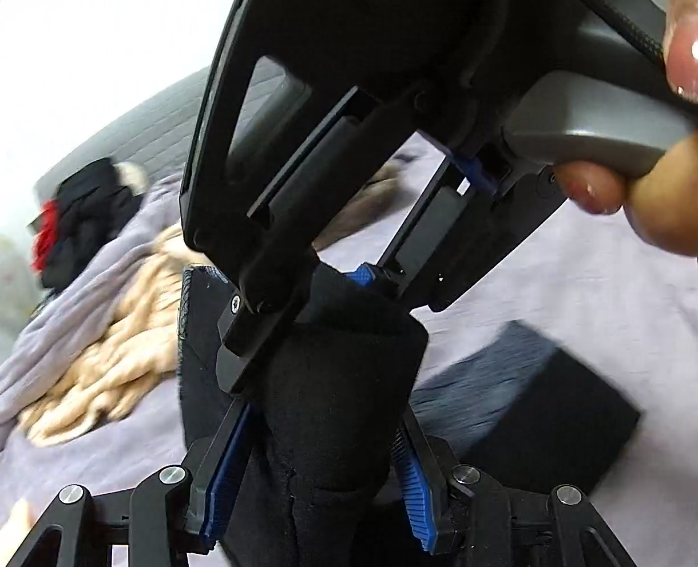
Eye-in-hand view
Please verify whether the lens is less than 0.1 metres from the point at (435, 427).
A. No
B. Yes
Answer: A.
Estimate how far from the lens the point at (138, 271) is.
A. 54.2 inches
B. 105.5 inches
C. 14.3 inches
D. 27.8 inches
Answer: D.
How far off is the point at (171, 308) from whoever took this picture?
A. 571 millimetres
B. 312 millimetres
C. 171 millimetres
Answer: A.
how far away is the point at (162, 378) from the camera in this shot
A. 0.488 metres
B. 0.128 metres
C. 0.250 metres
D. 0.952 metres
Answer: A.
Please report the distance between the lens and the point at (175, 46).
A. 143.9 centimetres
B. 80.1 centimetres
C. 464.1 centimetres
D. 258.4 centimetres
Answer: A.
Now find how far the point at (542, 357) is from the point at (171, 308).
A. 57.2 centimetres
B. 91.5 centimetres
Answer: A.
